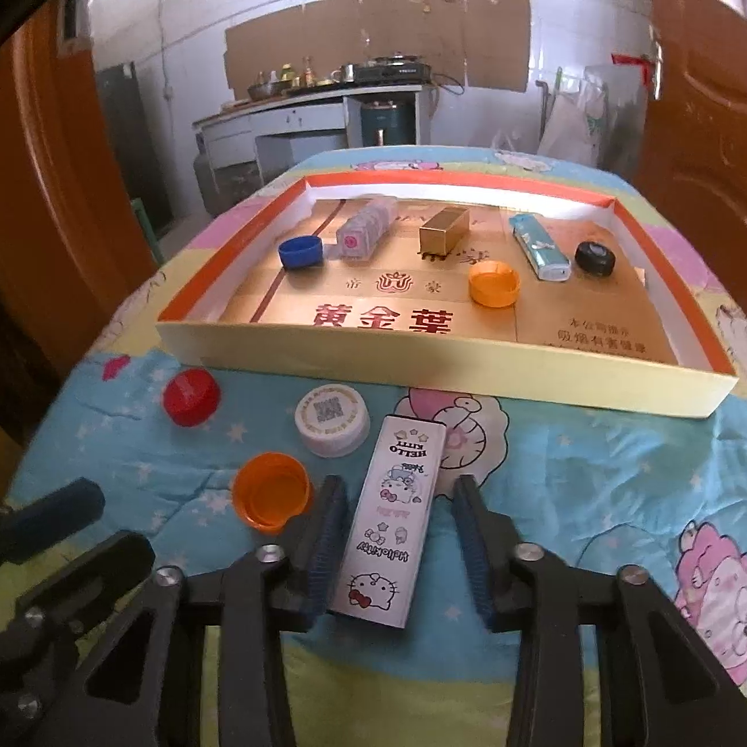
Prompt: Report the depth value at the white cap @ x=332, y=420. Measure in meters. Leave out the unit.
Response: 0.136

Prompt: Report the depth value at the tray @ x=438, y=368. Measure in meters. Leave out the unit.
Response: 0.144

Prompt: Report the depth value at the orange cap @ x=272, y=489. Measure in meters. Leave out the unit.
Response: 0.122

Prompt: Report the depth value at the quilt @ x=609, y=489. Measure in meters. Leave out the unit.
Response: 0.120

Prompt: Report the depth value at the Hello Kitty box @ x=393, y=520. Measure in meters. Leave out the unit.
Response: 0.112

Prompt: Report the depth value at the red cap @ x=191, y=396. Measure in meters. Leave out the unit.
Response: 0.147

